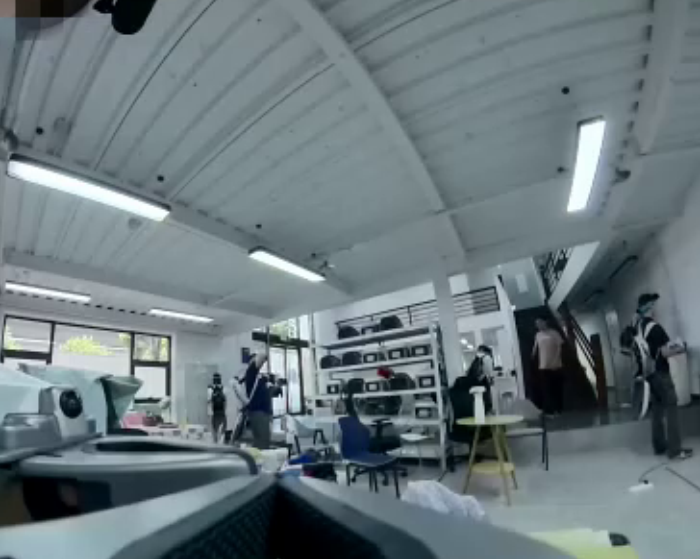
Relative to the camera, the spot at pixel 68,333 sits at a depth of 3.3 m.
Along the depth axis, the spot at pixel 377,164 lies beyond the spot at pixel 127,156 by 0.8 m.
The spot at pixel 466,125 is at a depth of 2.1 m.
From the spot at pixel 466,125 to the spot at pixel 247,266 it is 2.8 m.
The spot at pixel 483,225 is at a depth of 3.6 m.
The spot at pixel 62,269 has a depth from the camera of 2.4 m.
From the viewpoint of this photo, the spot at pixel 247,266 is 3.6 m away.
